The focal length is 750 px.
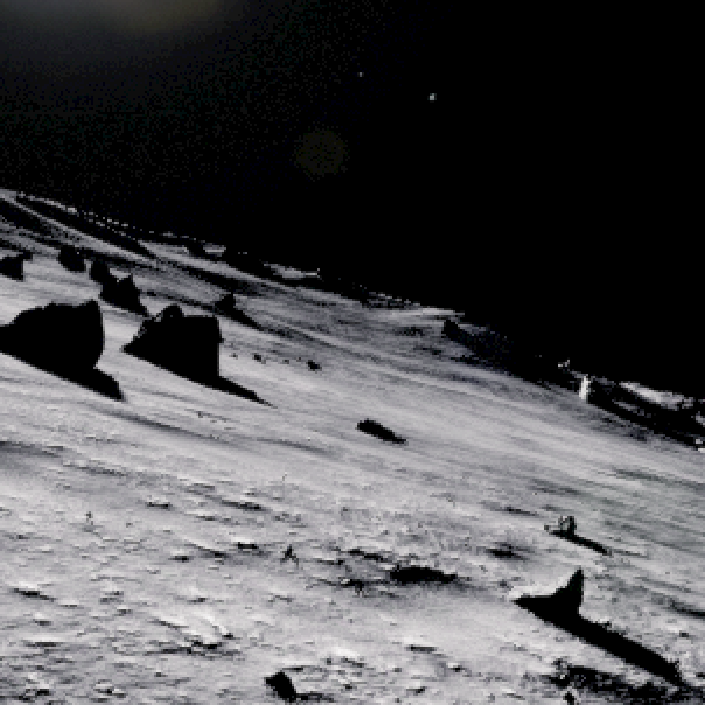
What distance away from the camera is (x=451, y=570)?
3.88 metres

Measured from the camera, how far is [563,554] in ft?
18.0

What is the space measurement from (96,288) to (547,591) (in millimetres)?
39865

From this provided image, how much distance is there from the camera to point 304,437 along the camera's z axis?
336 inches

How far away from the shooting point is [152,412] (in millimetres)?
6851

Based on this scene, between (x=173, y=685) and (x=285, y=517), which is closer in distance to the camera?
(x=173, y=685)

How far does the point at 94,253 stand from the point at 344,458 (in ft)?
185

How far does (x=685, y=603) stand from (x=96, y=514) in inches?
146

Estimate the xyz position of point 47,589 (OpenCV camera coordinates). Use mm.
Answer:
(-813, 623, 2180)

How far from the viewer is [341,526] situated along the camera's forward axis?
4189 mm

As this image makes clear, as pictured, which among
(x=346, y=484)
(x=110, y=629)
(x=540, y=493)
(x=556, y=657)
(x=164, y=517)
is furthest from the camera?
(x=540, y=493)

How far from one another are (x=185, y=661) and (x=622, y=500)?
1343cm

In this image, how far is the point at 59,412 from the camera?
5298 mm

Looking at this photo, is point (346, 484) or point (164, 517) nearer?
point (164, 517)

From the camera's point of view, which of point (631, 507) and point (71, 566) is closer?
point (71, 566)

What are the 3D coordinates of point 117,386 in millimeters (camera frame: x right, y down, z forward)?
(-2477, 326, 8256)

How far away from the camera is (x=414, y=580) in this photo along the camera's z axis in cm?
347

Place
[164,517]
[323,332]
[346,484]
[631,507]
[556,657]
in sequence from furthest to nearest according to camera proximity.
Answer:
[323,332], [631,507], [346,484], [164,517], [556,657]

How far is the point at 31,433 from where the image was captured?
14.1 ft

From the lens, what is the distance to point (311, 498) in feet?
15.7

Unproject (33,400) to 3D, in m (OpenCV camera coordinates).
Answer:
(-2.23, 0.31, 5.49)

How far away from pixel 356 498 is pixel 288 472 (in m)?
0.57

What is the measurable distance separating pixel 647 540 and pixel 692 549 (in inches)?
33.4
